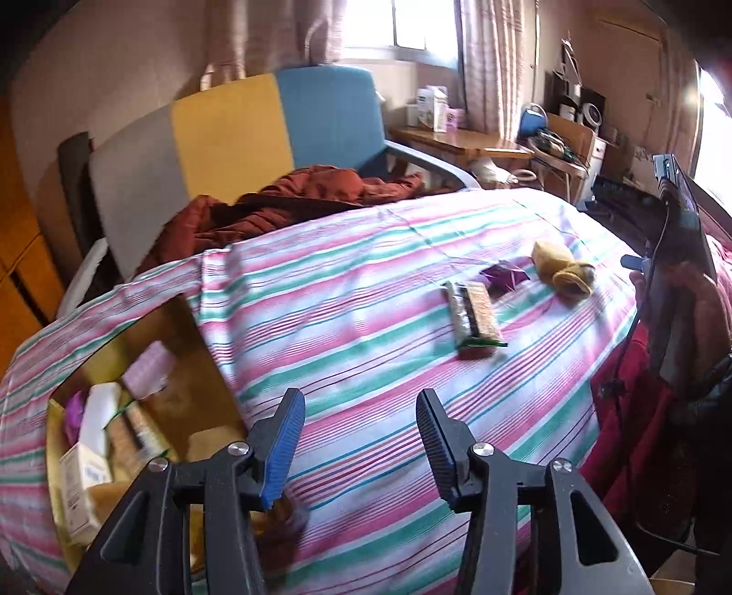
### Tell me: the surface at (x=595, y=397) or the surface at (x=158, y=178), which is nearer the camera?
Closer: the surface at (x=595, y=397)

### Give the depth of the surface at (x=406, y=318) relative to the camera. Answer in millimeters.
It's 320 millimeters away.

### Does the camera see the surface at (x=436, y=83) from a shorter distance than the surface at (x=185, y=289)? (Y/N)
N

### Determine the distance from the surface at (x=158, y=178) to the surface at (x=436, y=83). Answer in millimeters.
They're about 1422 millimeters apart.

